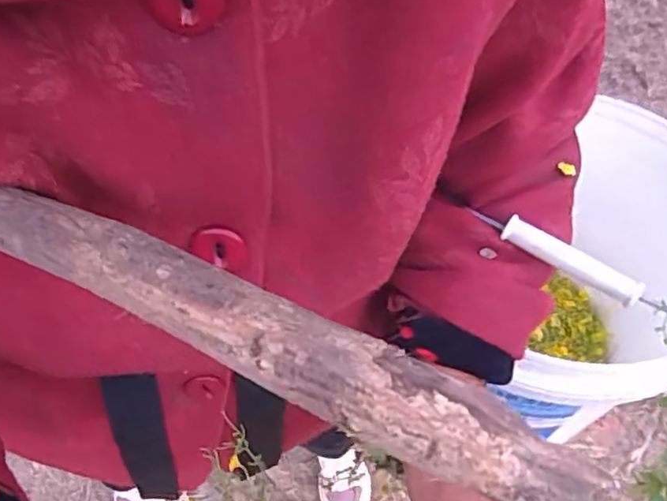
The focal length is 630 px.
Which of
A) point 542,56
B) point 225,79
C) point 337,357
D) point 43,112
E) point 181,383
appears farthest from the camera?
point 181,383

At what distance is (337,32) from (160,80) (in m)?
0.063

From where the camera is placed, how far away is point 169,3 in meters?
0.196

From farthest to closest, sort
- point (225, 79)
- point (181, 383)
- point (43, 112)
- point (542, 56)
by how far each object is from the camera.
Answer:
1. point (181, 383)
2. point (542, 56)
3. point (225, 79)
4. point (43, 112)

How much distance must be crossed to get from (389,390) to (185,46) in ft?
0.421

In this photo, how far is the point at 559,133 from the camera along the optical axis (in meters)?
0.382

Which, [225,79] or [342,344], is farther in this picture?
[225,79]

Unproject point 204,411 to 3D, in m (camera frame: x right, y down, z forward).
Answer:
(-0.082, 0.102, 0.383)

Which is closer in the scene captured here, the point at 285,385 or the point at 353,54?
the point at 285,385

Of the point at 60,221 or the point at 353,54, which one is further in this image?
the point at 353,54

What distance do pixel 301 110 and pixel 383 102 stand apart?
3.0cm

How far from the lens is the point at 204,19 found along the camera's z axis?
19.9 cm

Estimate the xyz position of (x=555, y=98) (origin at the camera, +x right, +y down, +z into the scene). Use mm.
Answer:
(119, -82, 377)

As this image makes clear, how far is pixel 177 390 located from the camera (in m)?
0.370

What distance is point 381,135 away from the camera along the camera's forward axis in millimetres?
236

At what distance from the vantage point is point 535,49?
1.026ft

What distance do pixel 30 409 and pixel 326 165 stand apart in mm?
255

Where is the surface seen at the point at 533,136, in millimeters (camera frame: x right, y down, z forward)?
(109, -62, 378)

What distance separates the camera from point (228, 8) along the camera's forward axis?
0.198m

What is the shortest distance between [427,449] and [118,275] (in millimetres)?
101

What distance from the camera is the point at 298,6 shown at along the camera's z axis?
222 millimetres

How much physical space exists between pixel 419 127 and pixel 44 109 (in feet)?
0.414

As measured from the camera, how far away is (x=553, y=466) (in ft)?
0.464
